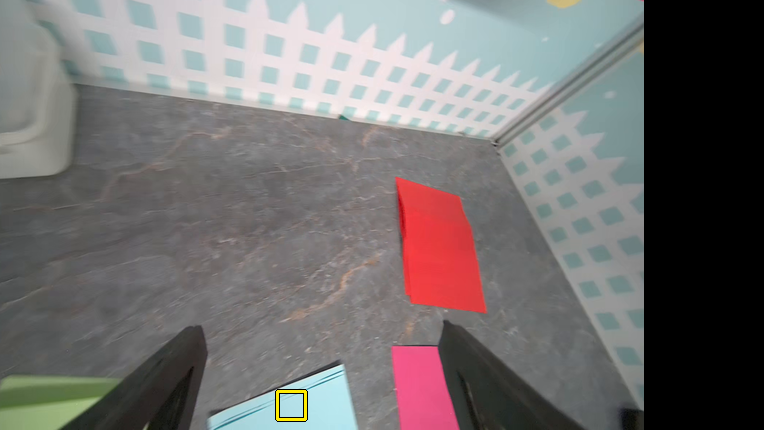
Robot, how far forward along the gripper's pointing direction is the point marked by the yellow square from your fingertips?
About 8.1 cm

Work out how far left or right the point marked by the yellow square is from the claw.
Left 2.9 cm

